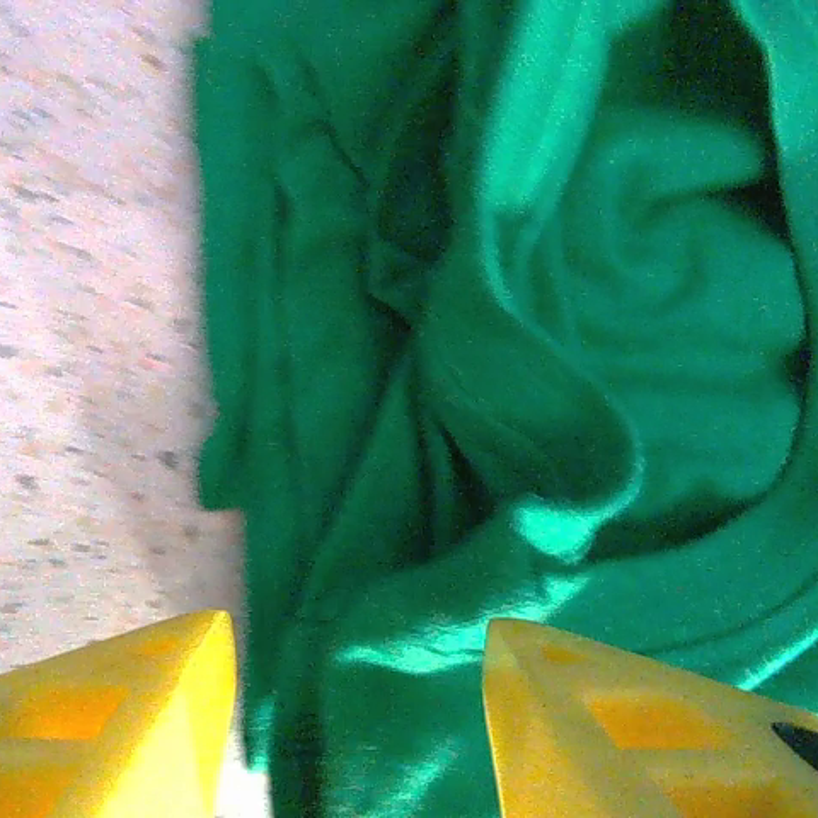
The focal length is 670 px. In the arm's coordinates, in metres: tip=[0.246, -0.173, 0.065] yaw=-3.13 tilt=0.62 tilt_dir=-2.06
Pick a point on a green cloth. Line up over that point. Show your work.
Green cloth: at (551, 259)
Going straight down, the gripper lands at: (285, 586)
Error right in the picture ≈ 0.059 m
Error up in the picture ≈ 0.072 m
Picture right, in the arm's axes = (cos(yaw), sin(yaw)) = (cos(-3.13), sin(-3.13)) = (-1.000, -0.012)
Picture up, in the arm's axes = (-sin(yaw), cos(yaw)) = (0.012, -1.000)
Move = error right × picture right + error up × picture up = 0.059 × (-1.000, -0.012) + 0.072 × (0.012, -1.000) = (-0.058, -0.073) m
Target = tip + move = (0.246, -0.173) + (-0.058, -0.073) = (0.188, -0.246) m
Distance to move = √((-0.058)² + (-0.073)²) = 0.093 m
Lined up already (within 0.02 m)? 0.093 ≥ 0.02, so no
